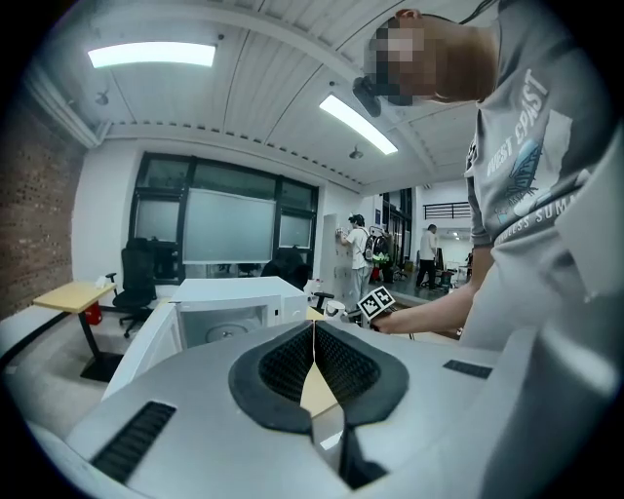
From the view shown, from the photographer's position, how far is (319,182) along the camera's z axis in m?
3.250

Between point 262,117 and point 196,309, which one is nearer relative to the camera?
point 196,309

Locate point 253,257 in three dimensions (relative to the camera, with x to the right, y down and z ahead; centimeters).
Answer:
(-124.4, 17.7, 283.0)

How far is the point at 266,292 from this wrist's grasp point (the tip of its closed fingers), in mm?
451

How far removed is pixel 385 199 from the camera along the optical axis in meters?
5.056

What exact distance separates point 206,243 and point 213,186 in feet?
3.514

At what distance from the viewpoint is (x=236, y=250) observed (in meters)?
2.634

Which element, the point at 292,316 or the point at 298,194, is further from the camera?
the point at 298,194

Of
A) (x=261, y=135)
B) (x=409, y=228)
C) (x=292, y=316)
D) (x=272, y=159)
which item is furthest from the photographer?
(x=409, y=228)

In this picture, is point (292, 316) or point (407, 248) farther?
point (407, 248)

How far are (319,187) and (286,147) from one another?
129.3cm

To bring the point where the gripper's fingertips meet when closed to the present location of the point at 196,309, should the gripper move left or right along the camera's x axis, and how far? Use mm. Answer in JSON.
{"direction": "left", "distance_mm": 359}

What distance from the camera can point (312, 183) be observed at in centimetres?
334.1

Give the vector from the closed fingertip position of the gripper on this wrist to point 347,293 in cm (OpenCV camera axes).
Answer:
(74.6, 97.0, 310.2)

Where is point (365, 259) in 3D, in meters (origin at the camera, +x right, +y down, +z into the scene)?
(0.931, 0.197, 2.605)

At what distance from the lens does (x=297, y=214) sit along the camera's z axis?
3.310 m

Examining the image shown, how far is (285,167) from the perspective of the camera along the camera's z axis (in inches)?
104.16

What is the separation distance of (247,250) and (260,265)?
1.390 ft

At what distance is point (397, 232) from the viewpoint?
18.041 ft

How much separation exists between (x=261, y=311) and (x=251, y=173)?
2999mm

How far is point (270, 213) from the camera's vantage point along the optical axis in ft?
9.732

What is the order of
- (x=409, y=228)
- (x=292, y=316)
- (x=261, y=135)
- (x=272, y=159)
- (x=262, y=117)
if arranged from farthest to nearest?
1. (x=409, y=228)
2. (x=272, y=159)
3. (x=261, y=135)
4. (x=262, y=117)
5. (x=292, y=316)

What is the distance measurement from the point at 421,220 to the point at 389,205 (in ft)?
6.260

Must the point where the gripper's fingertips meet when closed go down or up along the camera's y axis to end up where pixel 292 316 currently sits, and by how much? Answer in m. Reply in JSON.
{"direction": "down", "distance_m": 0.197}

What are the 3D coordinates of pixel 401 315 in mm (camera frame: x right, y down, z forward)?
(244, 187, 357)

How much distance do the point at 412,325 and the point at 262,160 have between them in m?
3.027

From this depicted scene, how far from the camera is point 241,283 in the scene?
1.930 feet
